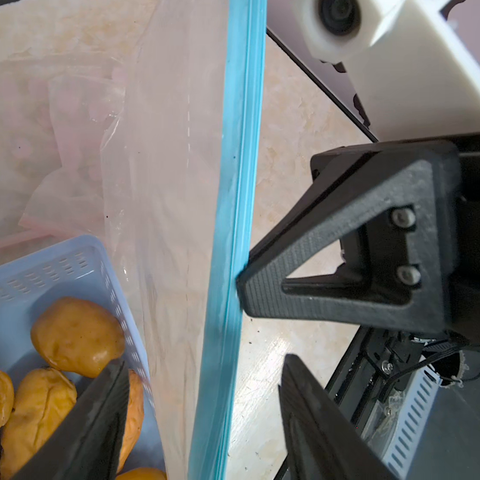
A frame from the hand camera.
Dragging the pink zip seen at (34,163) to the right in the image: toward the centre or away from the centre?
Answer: toward the centre
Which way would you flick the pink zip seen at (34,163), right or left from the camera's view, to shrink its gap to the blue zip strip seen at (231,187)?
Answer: right
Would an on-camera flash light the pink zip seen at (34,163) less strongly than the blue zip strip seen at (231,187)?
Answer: yes
